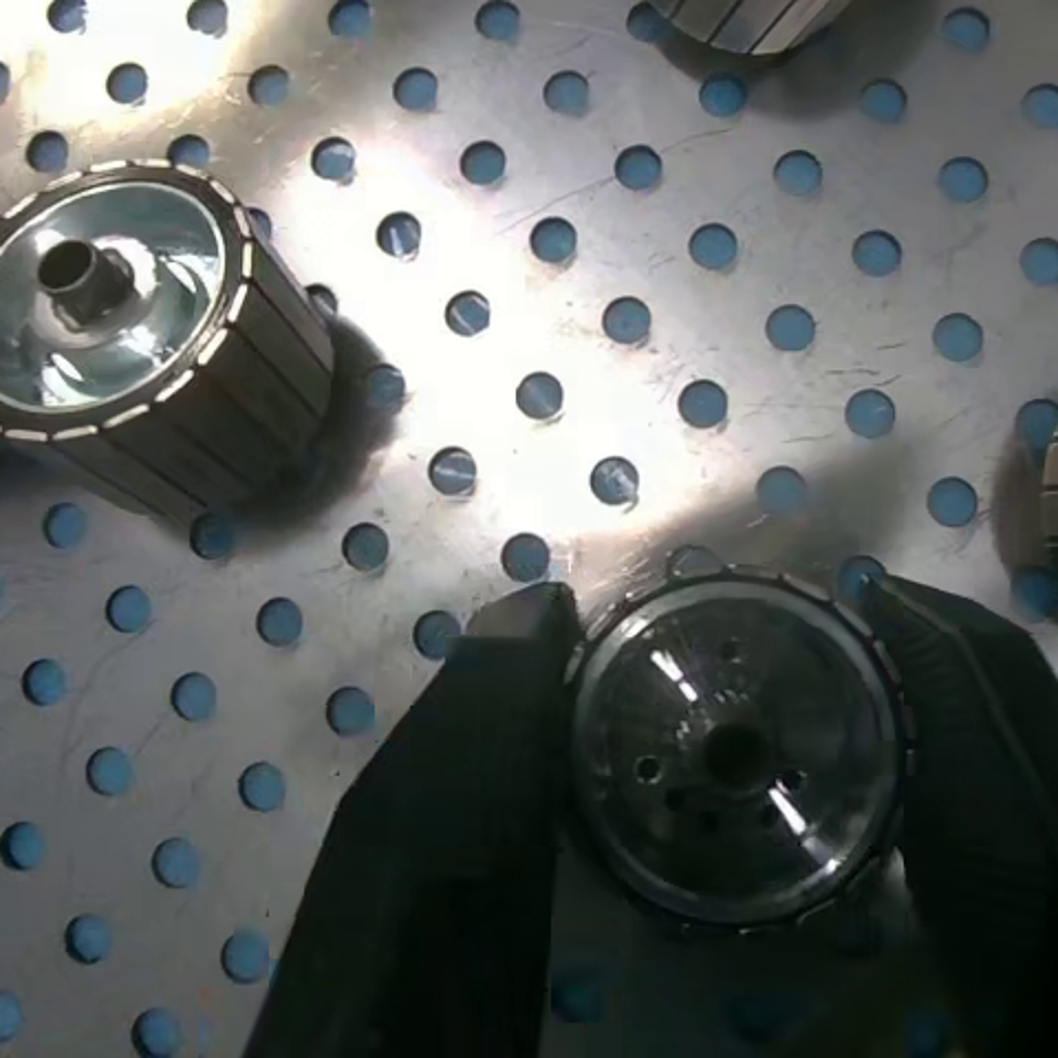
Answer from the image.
Which side edge, right or left, could the faceted silver roller reach with the shorter sideways trip? Right
Would the faceted silver roller have to move leftward in the picture to reach its centre? Yes
